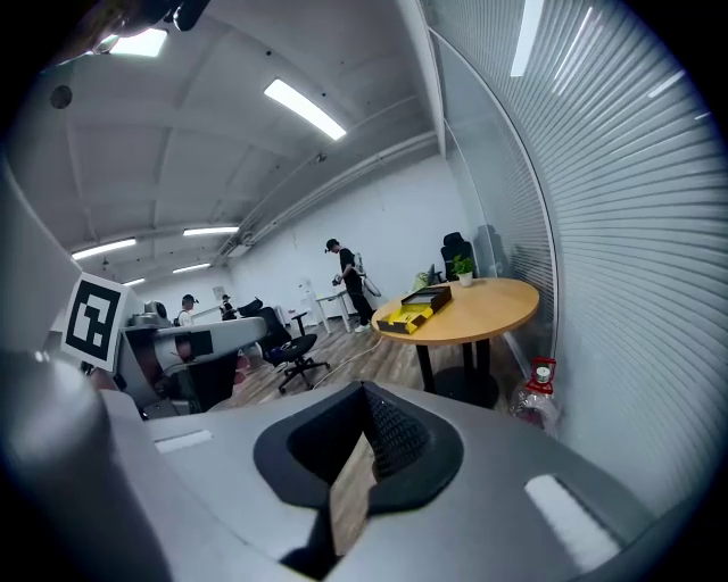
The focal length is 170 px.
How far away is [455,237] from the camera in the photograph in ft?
8.46

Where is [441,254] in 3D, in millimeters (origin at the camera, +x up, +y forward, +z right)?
(690, 2821, 1331)

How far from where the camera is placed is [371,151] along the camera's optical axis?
2.77 meters

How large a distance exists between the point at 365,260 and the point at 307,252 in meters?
1.59

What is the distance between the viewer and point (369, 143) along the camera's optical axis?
2588 mm

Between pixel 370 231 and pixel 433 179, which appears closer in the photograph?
pixel 433 179

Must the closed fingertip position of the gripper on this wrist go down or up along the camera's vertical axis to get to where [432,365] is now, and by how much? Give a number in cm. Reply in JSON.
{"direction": "down", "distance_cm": 64.8}

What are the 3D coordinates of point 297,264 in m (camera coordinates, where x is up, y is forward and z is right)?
(0.780, 4.367, -1.805)

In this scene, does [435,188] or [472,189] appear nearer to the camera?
[472,189]

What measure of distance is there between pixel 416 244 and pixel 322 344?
2478 mm

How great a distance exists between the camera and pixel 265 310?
2.12m

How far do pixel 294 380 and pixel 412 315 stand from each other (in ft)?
6.00

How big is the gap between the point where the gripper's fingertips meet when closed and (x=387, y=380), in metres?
1.63

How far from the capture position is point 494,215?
116.1cm

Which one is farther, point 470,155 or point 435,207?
point 435,207

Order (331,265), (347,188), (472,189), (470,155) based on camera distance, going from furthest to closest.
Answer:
(331,265), (347,188), (472,189), (470,155)

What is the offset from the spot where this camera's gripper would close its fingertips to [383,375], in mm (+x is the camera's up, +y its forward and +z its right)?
(-763, 1506, 190)

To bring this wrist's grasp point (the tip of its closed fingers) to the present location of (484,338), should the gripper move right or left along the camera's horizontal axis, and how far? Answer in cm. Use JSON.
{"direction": "right", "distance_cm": 43.0}

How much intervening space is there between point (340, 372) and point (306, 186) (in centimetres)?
395.7

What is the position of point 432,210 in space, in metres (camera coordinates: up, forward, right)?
(1.459, 2.753, 1.184)

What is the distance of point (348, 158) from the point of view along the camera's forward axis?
2.92 meters

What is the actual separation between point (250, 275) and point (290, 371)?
16.229ft

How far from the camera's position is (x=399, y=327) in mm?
754

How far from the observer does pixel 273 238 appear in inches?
178.31

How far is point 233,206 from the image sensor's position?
137.14 inches

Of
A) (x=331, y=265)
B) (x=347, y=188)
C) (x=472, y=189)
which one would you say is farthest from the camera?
(x=331, y=265)

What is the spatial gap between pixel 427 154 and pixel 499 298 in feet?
10.17
